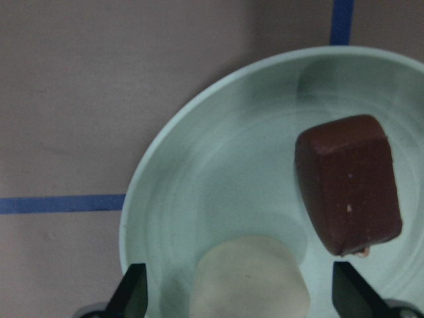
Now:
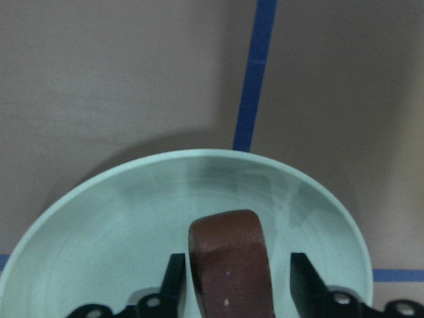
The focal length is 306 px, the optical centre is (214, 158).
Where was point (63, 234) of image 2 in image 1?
[171, 165]
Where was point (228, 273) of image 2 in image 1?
[350, 175]
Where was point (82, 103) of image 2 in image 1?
[171, 31]
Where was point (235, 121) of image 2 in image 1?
[329, 25]
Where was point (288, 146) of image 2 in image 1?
[390, 45]
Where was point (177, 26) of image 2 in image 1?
out of view
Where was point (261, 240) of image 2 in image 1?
[385, 137]
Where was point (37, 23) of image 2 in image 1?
out of view
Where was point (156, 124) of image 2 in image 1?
[245, 41]
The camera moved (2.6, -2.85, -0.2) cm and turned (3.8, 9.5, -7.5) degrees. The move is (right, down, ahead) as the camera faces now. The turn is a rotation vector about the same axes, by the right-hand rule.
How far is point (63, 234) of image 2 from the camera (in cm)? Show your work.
In image 1: (171, 165)
Lens distortion: small
Without the rotation = (171, 165) rotated by (-3.8, -9.5, 7.5) degrees = (115, 177)
Disparity in y = 177 - 234 = -57 px
Pixels from centre = 177 - 158 = 19 px
Depth = (focal length * move down - pixels from centre * move ahead) / disparity = (306 * (-2.85) - 19 * (-0.2)) / (-57) = (-872.1 - (-3.8)) / (-57) = -868.3 / (-57) = 15.2 cm
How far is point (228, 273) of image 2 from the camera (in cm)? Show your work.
In image 1: (350, 175)
Lens distortion: small
Without the rotation = (350, 175) rotated by (-3.8, -9.5, 7.5) degrees = (289, 208)
Disparity in y = 208 - 273 = -65 px
Pixels from centre = 208 - 158 = 50 px
Depth = (focal length * move down - pixels from centre * move ahead) / disparity = (306 * (-2.85) - 50 * (-0.2)) / (-65) = (-872.1 - (-10)) / (-65) = -862.1 / (-65) = 13.3 cm
